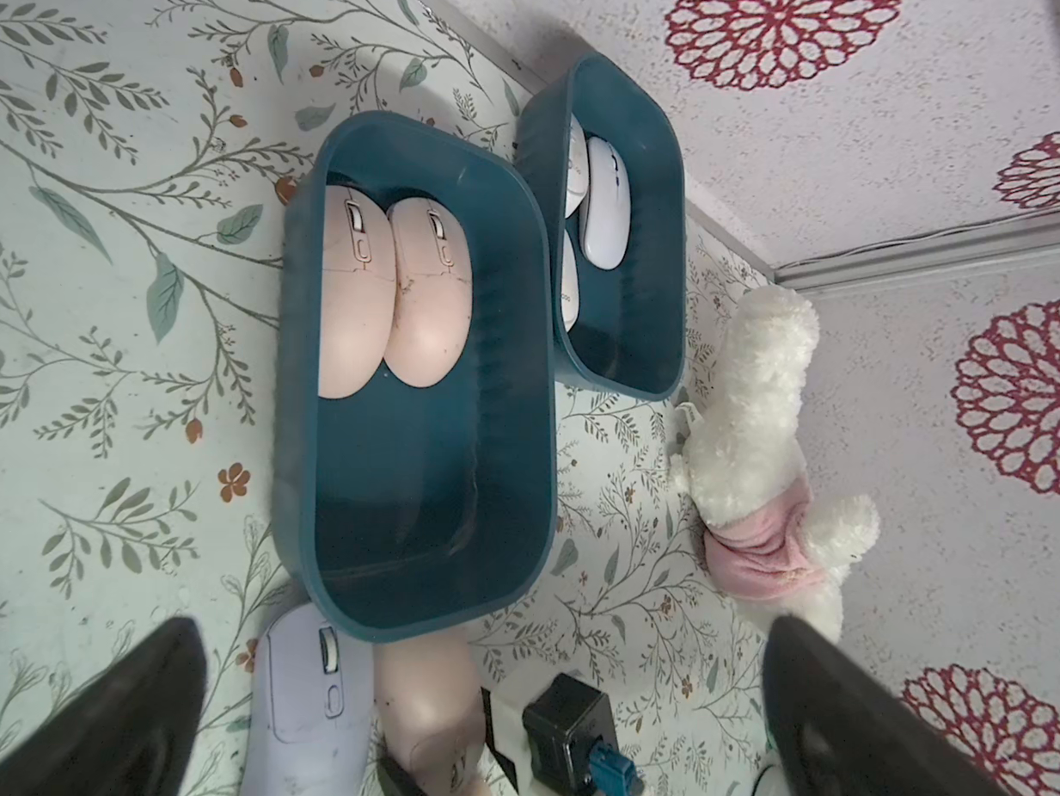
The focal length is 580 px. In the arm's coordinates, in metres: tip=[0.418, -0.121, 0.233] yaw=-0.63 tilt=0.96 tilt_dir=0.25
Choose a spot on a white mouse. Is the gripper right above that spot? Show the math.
White mouse: at (603, 221)
Going straight down, the gripper lands at: (151, 525)
Offset right in the image ≈ 0.322 m
Offset up in the image ≈ 0.215 m
Image right, in the arm's axes = (cos(yaw), sin(yaw)) = (cos(-0.63), sin(-0.63)) = (0.808, -0.589)
Image up, in the arm's axes = (-sin(yaw), cos(yaw)) = (0.589, 0.808)
Move = offset right × image right + offset up × image up = 0.322 × (0.808, -0.589) + 0.215 × (0.589, 0.808) = (0.387, -0.016) m
Goal = tip + move = (0.418, -0.121) + (0.387, -0.016) = (0.805, -0.137) m
Length of the move = √(0.387² + (-0.016)²) = 0.387 m
Lined up (within 0.02 m)? 0.387 ≥ 0.02, so no
